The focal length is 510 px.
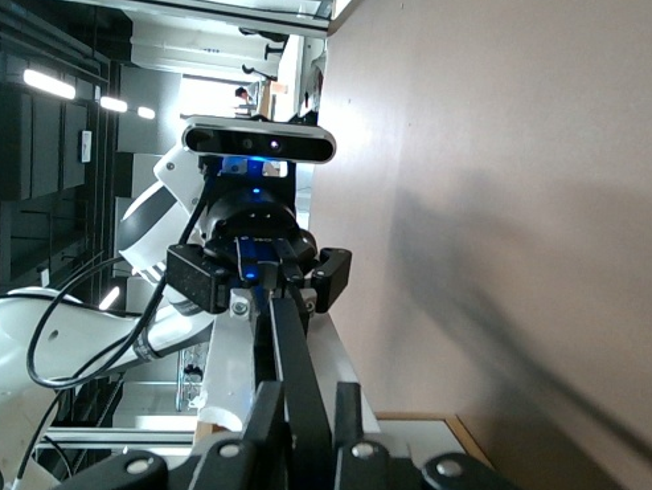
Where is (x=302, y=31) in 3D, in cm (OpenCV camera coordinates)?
(-5.7, -52.1, 122.9)

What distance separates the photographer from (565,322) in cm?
28.6

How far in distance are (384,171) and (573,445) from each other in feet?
1.50

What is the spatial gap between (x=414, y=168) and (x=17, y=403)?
1.660ft

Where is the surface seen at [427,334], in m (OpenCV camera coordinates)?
(0.097, 0.084, 0.486)

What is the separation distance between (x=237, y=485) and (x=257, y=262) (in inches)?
7.60

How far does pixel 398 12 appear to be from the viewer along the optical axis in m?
0.66

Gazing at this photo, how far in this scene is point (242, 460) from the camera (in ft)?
0.38

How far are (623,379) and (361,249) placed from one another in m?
0.53

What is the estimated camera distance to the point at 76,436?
135.4 cm

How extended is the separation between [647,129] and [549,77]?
9.7cm

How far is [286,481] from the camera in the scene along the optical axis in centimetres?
14.1

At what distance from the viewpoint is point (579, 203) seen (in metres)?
0.28

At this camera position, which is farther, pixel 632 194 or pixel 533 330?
pixel 533 330

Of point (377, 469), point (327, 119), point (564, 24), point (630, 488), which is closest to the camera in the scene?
point (377, 469)

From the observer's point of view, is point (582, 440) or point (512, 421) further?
point (512, 421)

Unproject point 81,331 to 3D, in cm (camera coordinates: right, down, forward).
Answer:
(-25.5, 9.0, 54.5)

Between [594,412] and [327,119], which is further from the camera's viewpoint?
[327,119]

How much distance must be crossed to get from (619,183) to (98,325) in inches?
19.94

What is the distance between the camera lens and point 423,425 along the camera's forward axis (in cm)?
39.9

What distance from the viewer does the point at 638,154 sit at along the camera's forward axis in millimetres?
239

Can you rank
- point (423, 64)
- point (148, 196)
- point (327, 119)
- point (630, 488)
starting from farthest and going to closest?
point (327, 119) → point (423, 64) → point (148, 196) → point (630, 488)

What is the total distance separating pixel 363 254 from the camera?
74.9cm
